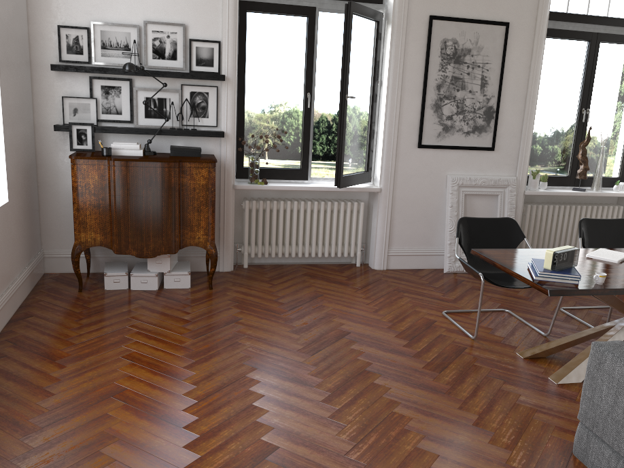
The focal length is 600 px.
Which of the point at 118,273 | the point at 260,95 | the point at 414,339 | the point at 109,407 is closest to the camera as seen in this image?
the point at 109,407

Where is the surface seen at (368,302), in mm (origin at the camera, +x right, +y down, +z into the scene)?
(513, 627, 5483)

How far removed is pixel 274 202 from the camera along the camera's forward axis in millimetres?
6328

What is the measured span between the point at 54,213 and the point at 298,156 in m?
2.48

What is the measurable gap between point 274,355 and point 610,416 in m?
2.19

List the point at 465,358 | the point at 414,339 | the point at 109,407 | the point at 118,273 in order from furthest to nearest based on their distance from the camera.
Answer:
the point at 118,273
the point at 414,339
the point at 465,358
the point at 109,407

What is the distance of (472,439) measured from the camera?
10.7 feet

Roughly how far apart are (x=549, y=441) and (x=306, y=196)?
3953 mm

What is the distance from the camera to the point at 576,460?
3.13m

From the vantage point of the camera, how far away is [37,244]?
18.6ft

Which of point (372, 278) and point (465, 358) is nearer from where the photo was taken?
point (465, 358)

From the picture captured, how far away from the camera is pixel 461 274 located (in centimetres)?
659

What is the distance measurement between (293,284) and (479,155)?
250cm

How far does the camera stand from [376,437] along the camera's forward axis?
3.25 meters

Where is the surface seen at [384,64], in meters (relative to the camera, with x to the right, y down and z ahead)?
(0.75, -1.75, 6.26)

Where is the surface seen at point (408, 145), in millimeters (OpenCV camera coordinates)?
(1023, -932, 6374)

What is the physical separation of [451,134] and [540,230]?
172cm

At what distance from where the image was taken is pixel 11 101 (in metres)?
4.86

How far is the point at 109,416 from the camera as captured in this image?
132 inches

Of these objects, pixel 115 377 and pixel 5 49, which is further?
pixel 5 49

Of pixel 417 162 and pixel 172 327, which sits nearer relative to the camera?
pixel 172 327

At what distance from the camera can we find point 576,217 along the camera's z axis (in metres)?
7.14

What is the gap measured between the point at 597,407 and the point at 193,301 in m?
3.39
